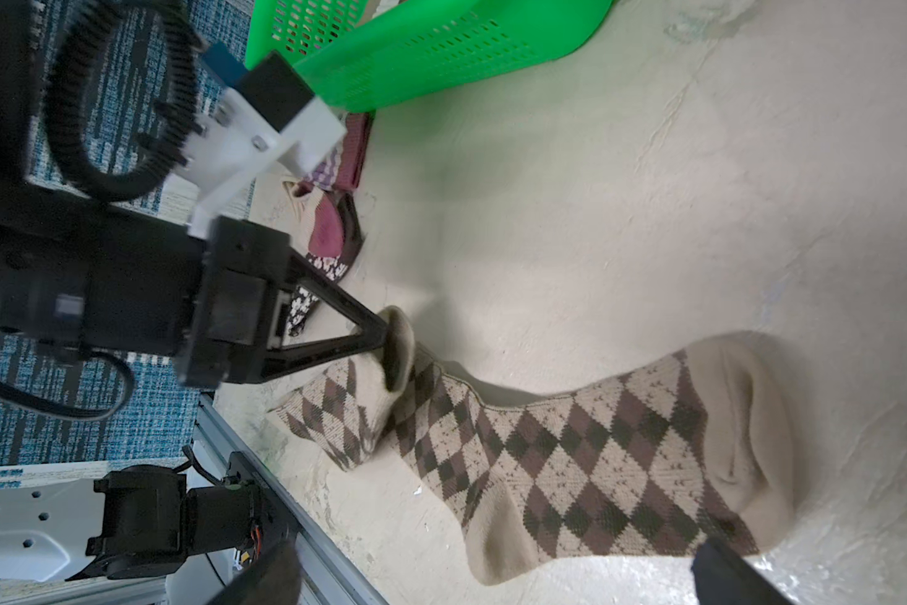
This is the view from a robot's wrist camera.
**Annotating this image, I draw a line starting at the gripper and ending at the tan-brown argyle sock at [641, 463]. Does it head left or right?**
right

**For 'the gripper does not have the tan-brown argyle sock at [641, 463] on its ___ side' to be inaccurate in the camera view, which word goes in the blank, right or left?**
right

